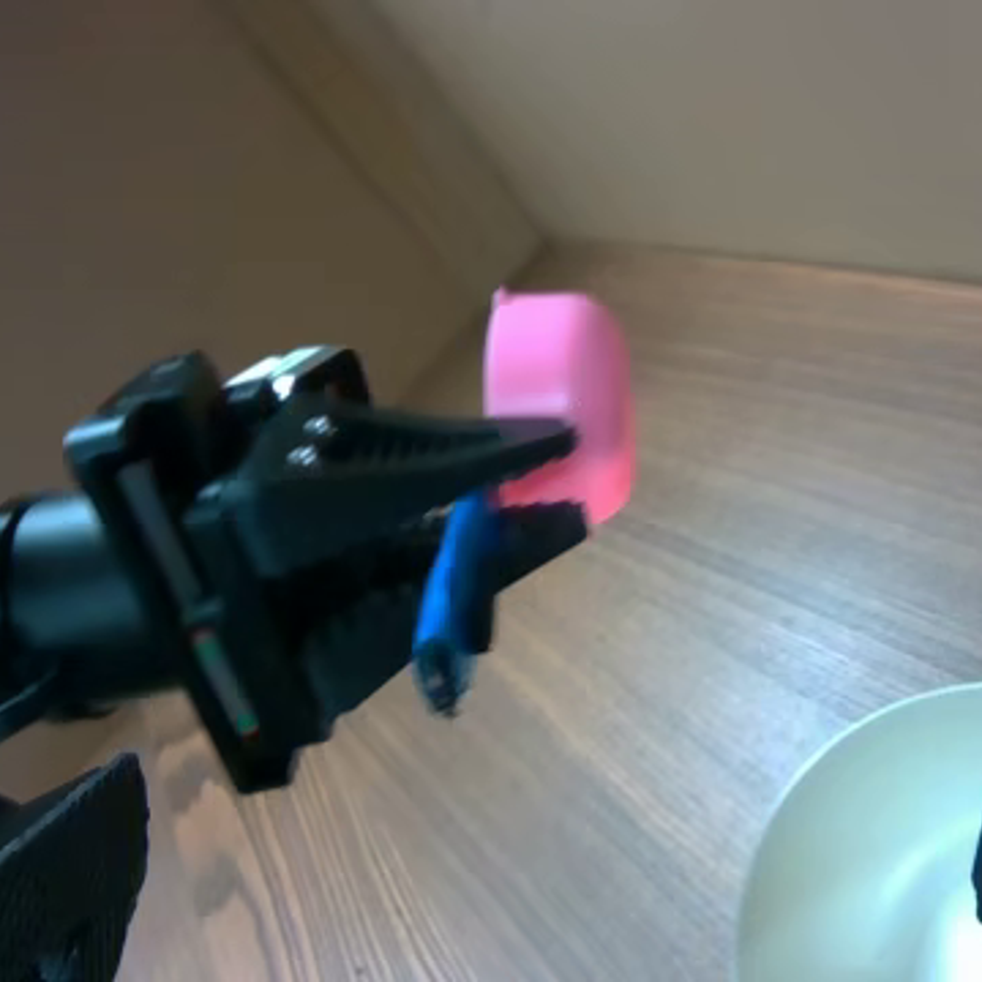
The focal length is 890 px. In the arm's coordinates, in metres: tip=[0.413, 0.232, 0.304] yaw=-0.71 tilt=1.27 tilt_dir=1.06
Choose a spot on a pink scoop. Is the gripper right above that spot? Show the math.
Pink scoop: pixel (552, 353)
Where the gripper would land: below the picture
Offset right in the picture ~ -0.033 m
Offset up in the picture ~ 0.149 m
Picture right, in the arm's axes = (cos(yaw), sin(yaw)) = (cos(-0.71), sin(-0.71)) = (0.758, -0.652)
Picture up, in the arm's axes = (-sin(yaw), cos(yaw)) = (0.652, 0.758)
Move = offset right * picture right + offset up * picture up = -0.033 * (0.758, -0.652) + 0.149 * (0.652, 0.758) = (0.072, 0.134) m
New position = tip + move = (0.413, 0.232) + (0.072, 0.134) = (0.485, 0.366) m
Length of the move = sqrt(0.072**2 + 0.134**2) = 0.152 m
Lined up (within 0.02 m)? 0.152 >= 0.02, so no
